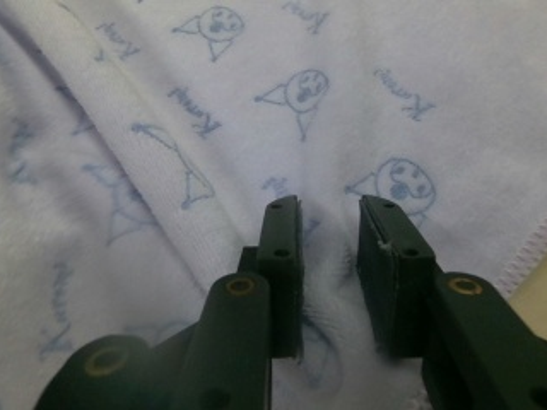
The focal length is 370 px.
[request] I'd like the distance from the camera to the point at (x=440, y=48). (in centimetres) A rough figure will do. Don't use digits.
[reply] fourteen centimetres
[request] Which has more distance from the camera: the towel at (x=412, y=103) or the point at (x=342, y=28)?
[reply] the point at (x=342, y=28)
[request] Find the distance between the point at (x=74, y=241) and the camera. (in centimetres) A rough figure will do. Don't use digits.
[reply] twelve centimetres
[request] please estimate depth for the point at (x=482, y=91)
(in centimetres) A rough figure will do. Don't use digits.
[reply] twelve centimetres
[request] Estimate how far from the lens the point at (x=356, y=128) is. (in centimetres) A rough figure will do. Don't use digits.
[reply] twelve centimetres
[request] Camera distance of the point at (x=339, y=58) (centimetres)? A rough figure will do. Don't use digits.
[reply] fourteen centimetres
